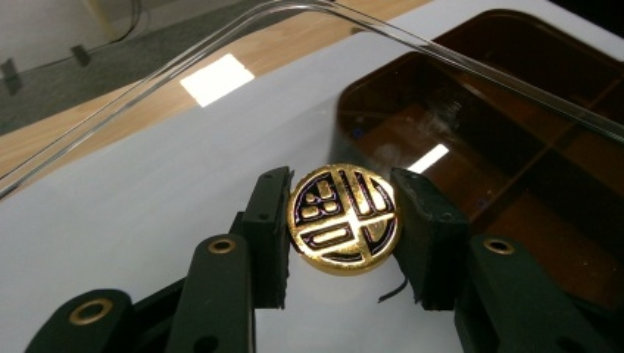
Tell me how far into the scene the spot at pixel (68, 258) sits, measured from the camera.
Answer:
Close to 23 cm.
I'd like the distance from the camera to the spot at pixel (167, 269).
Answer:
It's about 23 cm away.
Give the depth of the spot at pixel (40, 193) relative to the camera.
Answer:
Approximately 25 cm.
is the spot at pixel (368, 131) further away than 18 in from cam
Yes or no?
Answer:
no
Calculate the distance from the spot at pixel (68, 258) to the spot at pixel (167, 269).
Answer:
That's roughly 7 cm.
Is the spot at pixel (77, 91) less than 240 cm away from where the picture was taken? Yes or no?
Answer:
yes
